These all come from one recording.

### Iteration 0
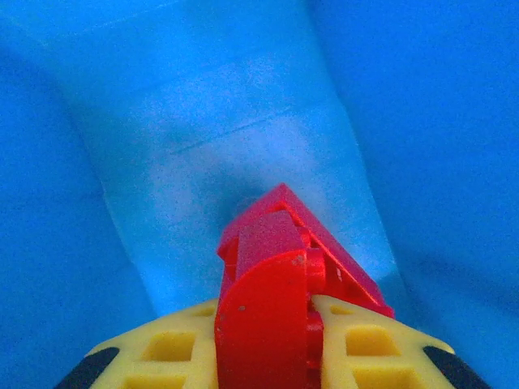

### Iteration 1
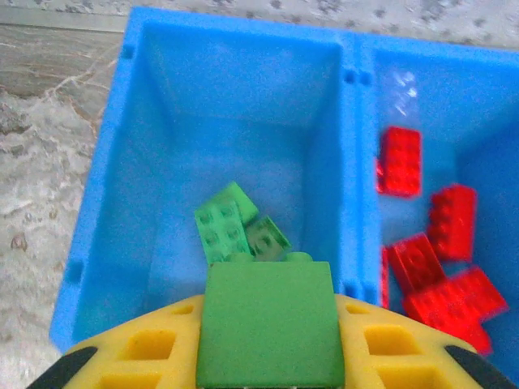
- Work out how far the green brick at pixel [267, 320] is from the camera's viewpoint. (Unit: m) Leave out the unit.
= 0.071
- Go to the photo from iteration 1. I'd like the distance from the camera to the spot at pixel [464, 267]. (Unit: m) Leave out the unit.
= 0.281
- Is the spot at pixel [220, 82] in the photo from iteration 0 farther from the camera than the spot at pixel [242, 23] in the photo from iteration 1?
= No
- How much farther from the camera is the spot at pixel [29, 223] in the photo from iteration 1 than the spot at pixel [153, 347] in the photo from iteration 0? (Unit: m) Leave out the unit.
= 0.204
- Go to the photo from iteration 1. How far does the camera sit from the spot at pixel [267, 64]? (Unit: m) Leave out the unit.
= 0.227
